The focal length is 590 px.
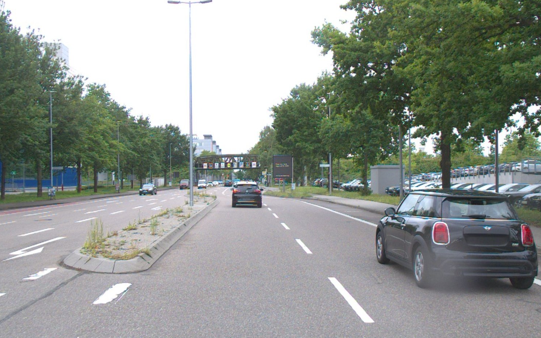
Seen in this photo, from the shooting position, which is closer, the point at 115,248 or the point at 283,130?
the point at 115,248

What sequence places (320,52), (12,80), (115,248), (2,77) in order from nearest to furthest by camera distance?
(115,248), (320,52), (2,77), (12,80)

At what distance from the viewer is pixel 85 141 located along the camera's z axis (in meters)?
65.1

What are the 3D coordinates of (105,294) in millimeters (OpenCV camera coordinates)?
(-2220, 1614, 7869)

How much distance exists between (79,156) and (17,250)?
218 feet

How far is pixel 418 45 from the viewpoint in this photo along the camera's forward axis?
1951 cm

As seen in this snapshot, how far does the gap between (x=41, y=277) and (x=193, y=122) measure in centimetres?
2178

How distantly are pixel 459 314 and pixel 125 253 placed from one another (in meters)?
6.18

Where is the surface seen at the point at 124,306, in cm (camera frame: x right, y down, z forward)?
(-178, 160, 712)

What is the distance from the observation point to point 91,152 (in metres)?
78.5

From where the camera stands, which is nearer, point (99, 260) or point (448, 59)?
point (99, 260)

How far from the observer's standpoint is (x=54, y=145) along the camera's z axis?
68.3 m

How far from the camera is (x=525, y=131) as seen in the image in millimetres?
23727

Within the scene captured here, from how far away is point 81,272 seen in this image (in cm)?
959

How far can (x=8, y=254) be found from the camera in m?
12.8

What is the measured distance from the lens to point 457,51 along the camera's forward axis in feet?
60.3

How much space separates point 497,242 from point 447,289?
1101 millimetres

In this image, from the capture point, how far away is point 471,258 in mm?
7688

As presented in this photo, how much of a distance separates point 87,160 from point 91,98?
8.04 metres

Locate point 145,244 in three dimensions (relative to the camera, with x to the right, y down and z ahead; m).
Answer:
(-2.62, 1.50, 12.30)

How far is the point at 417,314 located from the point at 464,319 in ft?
1.74

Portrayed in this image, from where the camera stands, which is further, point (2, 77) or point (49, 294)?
point (2, 77)

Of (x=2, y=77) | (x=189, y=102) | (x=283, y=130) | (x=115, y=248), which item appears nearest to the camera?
(x=115, y=248)
